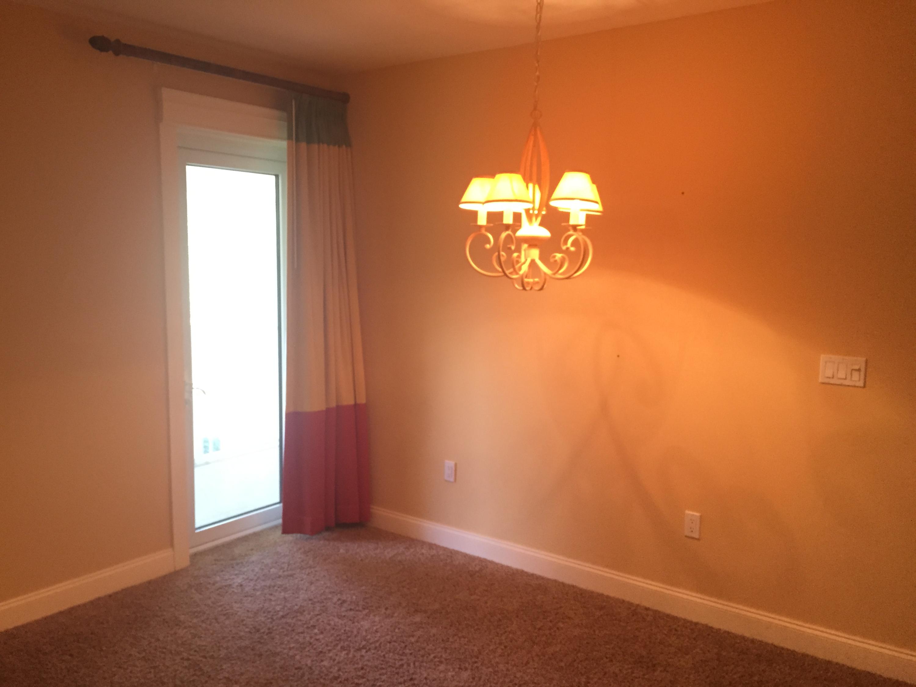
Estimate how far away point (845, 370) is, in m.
2.995
